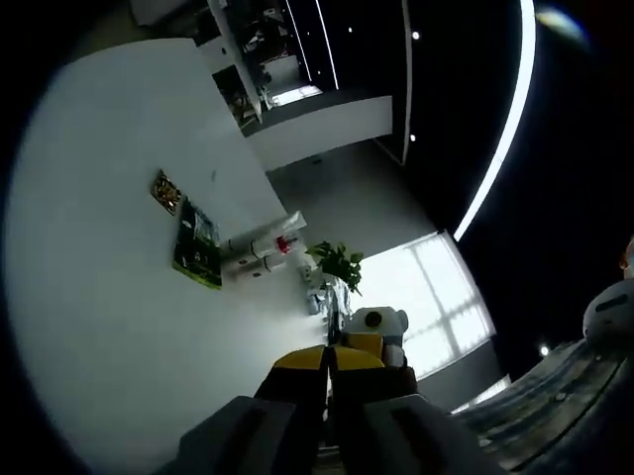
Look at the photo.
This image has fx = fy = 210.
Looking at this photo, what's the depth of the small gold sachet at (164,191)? ~25.0 cm.
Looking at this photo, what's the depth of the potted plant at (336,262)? ~118.5 cm.
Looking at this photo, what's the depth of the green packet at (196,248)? ~30.3 cm.
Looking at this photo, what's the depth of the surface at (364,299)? ~253.0 cm.
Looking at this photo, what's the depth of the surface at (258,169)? ~97.5 cm.
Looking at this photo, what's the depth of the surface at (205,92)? ~48.3 cm.
